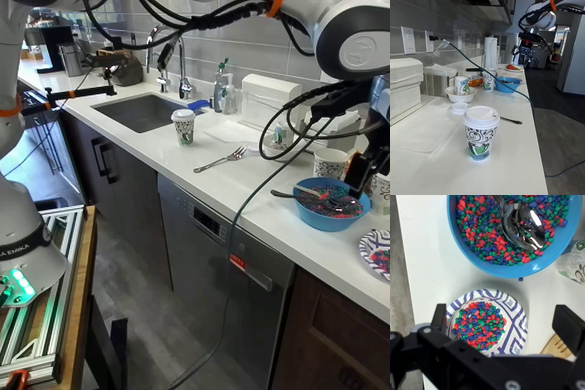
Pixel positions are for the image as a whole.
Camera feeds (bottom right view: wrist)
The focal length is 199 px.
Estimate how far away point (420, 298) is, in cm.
31.8
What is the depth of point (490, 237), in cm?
28.3
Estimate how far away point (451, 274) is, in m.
0.316
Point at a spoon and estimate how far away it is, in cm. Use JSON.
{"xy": [523, 226], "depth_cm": 27.9}
